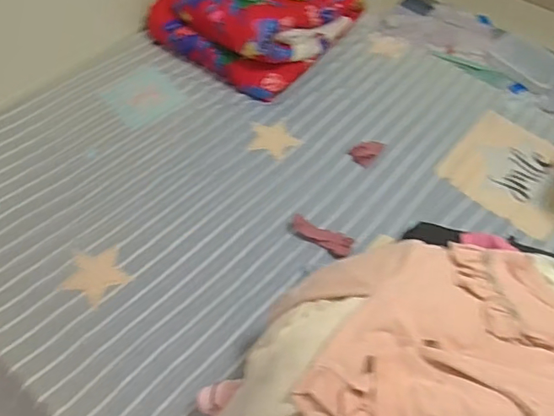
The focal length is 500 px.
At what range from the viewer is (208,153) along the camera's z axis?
141.3cm

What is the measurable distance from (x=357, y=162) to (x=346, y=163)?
30mm

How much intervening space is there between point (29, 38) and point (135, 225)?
2.240 feet

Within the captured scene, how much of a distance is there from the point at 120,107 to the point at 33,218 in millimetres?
418

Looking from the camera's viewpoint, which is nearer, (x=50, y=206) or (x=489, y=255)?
(x=489, y=255)

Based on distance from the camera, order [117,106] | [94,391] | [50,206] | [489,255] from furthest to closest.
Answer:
[117,106], [50,206], [94,391], [489,255]

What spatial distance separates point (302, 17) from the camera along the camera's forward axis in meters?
1.495

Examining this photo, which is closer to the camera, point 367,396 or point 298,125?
point 367,396

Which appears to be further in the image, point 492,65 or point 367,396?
point 492,65

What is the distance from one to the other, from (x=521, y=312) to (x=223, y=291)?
668 mm

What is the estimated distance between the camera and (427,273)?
28.92 inches

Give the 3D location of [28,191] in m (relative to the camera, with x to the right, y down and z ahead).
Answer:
(-0.664, -0.046, 1.326)

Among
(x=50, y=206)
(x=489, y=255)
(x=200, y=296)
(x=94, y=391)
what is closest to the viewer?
(x=489, y=255)

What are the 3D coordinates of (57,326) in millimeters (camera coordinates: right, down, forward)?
(-475, 253, 1099)

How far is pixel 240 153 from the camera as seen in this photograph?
141.0 cm

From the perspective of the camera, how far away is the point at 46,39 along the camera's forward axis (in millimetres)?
1472

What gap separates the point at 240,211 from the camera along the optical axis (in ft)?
4.264

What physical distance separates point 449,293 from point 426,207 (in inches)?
26.21

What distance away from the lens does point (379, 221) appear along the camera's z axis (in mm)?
1316

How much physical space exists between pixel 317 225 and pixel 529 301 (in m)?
0.650

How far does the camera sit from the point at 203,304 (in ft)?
3.783

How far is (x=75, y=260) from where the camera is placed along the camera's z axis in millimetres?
1198

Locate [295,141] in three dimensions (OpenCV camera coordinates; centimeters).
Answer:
(5.3, -19.5, 144.9)
